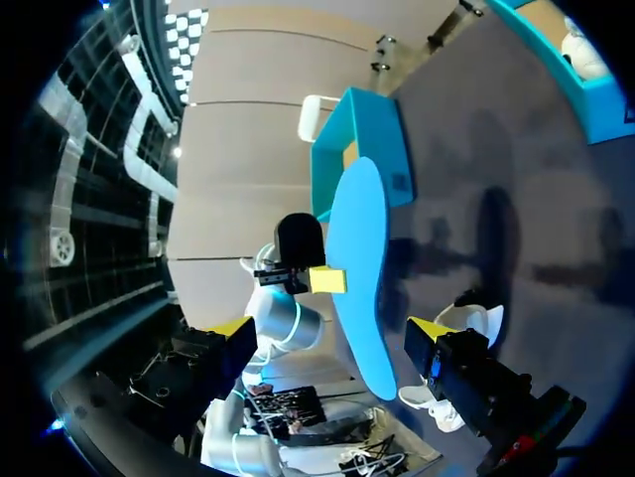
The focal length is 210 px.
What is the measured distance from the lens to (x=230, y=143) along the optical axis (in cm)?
154.1

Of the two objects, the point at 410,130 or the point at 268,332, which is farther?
the point at 410,130

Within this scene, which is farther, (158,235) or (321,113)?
(158,235)

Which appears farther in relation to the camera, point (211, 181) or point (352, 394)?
point (211, 181)

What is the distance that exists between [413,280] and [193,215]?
1722 millimetres

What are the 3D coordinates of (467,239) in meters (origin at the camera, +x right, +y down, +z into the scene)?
(0.244, -0.008, 0.318)

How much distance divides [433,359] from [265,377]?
7.134 ft

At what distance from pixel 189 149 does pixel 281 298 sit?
5.912ft

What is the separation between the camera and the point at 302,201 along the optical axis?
1886 mm

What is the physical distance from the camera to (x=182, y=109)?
392.8 centimetres

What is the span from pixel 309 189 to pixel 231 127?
0.959m

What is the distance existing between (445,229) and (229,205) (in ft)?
5.571

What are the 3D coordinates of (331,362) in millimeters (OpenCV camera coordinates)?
(1, 1287, 2032)

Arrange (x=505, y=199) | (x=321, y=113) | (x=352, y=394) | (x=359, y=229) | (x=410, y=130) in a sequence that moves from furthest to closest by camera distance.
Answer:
(x=321, y=113) > (x=352, y=394) > (x=410, y=130) > (x=505, y=199) > (x=359, y=229)

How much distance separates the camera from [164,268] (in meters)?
4.691

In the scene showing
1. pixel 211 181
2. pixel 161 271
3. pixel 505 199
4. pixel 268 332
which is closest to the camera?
pixel 505 199

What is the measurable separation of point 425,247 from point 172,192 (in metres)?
6.368

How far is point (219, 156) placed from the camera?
1540mm

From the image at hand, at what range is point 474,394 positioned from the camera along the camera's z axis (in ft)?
0.145

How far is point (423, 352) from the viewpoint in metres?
0.090

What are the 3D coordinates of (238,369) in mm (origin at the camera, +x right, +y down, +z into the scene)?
(-43, 58, 77)

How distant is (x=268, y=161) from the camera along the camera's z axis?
1722mm

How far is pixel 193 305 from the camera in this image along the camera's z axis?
152.9 cm
